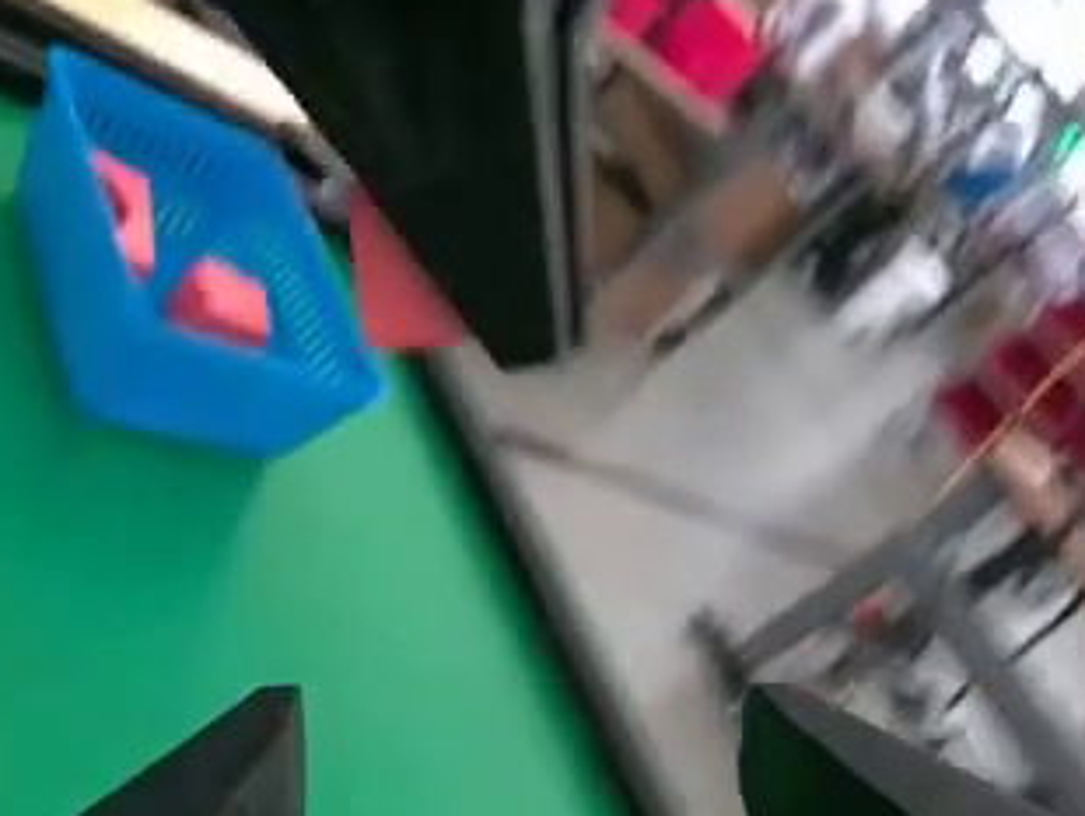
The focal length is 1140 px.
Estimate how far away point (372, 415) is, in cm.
52.4
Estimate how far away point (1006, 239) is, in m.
3.164
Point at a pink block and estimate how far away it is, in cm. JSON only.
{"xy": [215, 306], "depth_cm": 41.1}
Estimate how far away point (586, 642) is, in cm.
49.6
